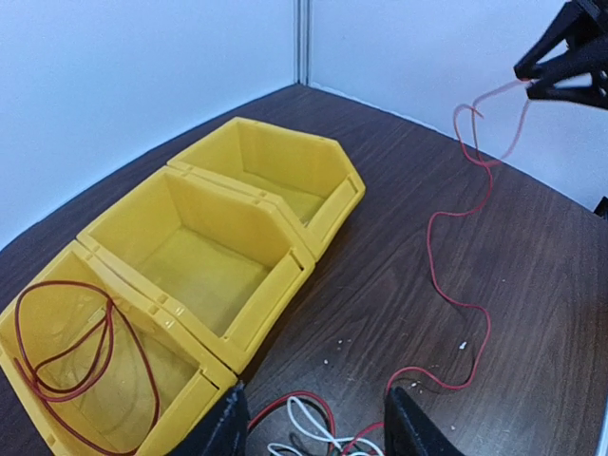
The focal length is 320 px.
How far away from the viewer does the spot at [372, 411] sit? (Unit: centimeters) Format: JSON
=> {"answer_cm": 21.9}
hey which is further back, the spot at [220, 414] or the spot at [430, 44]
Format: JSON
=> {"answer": "spot at [430, 44]"}
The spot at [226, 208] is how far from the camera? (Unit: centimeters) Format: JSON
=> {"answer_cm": 28.1}
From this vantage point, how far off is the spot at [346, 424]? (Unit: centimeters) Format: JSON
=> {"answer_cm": 21.3}
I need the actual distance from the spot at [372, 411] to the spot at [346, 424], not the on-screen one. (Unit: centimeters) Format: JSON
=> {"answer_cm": 2.3}
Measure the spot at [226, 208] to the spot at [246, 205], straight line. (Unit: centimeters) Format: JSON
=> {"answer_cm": 2.8}
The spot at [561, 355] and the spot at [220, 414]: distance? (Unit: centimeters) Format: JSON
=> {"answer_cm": 32.8}
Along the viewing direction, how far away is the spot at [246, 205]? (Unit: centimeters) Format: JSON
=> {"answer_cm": 26.3}
